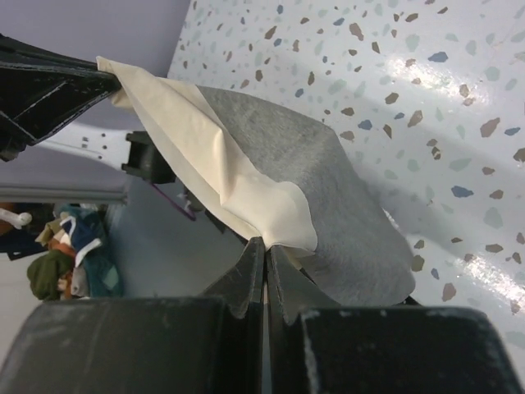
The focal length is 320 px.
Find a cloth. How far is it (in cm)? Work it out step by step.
Location: (52, 266)
Endpoints: (37, 297), (57, 251)
Size in the image = √((57 - 37)² + (297 - 251)²) = 50 px
Real size ≈ 11.7 cm
Distance from the camera = focal length × real size / size in the image = 320 × 11.7 / 50 = 74.9 cm
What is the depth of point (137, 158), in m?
0.484
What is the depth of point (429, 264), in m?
0.344
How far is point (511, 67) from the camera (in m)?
0.299
